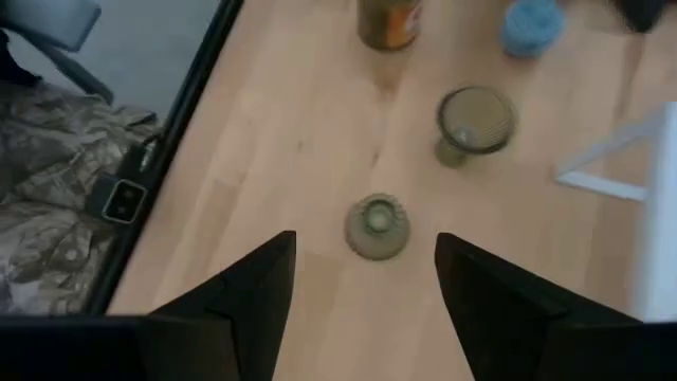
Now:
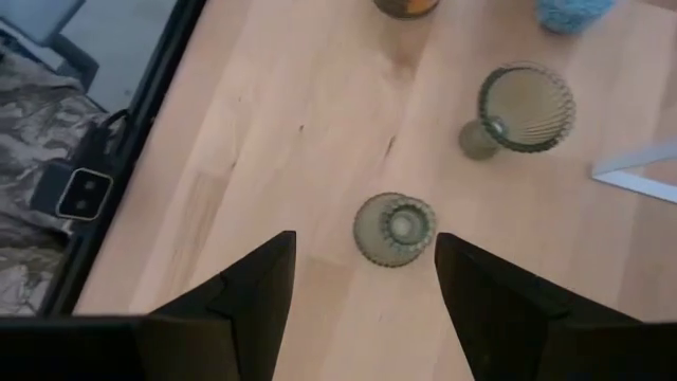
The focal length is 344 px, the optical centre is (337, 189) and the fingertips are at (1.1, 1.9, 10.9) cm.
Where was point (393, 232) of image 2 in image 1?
[371, 225]
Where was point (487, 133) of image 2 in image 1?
[446, 141]
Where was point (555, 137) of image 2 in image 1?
[505, 141]
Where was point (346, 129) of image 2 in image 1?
[338, 144]
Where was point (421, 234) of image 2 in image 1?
[393, 225]
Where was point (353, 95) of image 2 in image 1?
[344, 115]
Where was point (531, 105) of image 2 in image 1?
[482, 117]
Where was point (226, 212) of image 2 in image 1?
[238, 216]
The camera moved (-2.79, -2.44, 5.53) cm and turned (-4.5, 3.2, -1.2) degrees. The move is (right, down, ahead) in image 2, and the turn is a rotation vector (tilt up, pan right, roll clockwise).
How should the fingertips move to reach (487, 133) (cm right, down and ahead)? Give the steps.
Same point in image 1: (446, 141)
Lens distortion: small
With the camera's turn undone = (446, 141) rotated by (4.5, -3.2, 1.2) degrees = (428, 116)
Shift in x = 428 - 487 = -59 px
Pixels from centre = 428 - 337 = 91 px
Depth = (focal length * move right - pixels from centre * move ahead) / shift = (344 * (-2.79) - 91 * 5.53) / (-59) = (-959.76 - 503.23) / (-59) = -1462.99 / (-59) = 24.8 cm
Right of the camera = (x - centre x) * depth / focal length = (487 - 337) * 24.8 / 344 = 10.8 cm
Down from the camera = (y - centre y) * depth / focal length = (133 - 189) * 24.8 / 344 = -4.0 cm
Offset = (right, down, depth) - fingertips = (10.8, -4.0, 24.8) - (1.1, 1.9, 10.9) = (9.7, -5.9, 13.9) cm
Between the fingers? no
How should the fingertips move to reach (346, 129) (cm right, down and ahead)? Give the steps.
Same point in image 1: (338, 144)
Lens distortion: small
With the camera's turn undone = (338, 144) rotated by (4.5, -3.2, 1.2) degrees = (320, 116)
Shift in x = 320 - 346 = -26 px
Pixels from centre = 320 - 337 = -17 px
Depth = (focal length * move right - pixels from centre * move ahead) / shift = (344 * (-2.79) - (-17) * 5.53) / (-26) = (-959.76 - (-94.01)) / (-26) = -865.75 / (-26) = 33.3 cm
Right of the camera = (x - centre x) * depth / focal length = (346 - 337) * 33.3 / 344 = 0.9 cm
Down from the camera = (y - centre y) * depth / focal length = (129 - 189) * 33.3 / 344 = -5.8 cm
Offset = (right, down, depth) - fingertips = (0.9, -5.8, 33.3) - (1.1, 1.9, 10.9) = (-0.2, -7.7, 22.4) cm
Between the fingers? no
